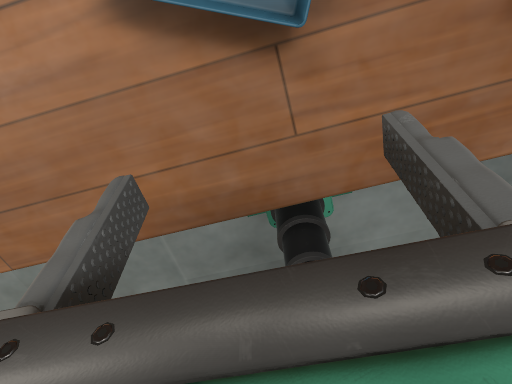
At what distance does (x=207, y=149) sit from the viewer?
47.7cm

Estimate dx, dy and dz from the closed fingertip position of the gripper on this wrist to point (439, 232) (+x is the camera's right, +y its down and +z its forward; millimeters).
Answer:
(56, 25, -49)

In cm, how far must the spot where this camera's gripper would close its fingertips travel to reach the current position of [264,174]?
35.0

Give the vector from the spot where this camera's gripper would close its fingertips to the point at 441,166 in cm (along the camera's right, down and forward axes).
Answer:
(5.5, 0.5, -5.1)

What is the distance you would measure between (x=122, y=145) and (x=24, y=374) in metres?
0.445

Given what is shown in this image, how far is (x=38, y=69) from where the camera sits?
413mm

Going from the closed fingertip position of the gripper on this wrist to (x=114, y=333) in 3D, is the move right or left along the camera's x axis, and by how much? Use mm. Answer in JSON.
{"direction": "left", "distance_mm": 27}

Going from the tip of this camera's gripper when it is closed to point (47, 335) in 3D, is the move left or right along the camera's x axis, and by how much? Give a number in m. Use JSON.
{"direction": "left", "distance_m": 0.042}

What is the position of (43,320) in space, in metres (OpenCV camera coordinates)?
(-0.045, 0.027, 0.071)

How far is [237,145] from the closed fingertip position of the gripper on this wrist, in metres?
0.328

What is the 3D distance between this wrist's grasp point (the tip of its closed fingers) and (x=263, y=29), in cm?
30.0

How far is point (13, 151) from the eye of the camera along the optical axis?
47.3 cm

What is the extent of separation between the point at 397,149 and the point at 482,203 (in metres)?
0.048

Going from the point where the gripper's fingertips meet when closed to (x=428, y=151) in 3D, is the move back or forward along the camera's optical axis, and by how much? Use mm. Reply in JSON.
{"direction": "back", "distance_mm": 44}

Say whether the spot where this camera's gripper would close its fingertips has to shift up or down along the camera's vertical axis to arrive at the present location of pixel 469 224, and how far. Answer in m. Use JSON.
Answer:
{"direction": "down", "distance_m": 0.020}

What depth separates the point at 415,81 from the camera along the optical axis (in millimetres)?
431

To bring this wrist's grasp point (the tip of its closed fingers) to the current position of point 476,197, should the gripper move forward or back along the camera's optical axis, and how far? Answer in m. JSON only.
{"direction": "back", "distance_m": 0.066}

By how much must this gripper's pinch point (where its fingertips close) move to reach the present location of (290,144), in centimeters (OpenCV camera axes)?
(4.8, -5.4, 32.3)

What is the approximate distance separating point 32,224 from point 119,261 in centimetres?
51.5

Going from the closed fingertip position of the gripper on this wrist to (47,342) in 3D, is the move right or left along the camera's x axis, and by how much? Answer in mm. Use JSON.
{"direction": "left", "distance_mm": 41}
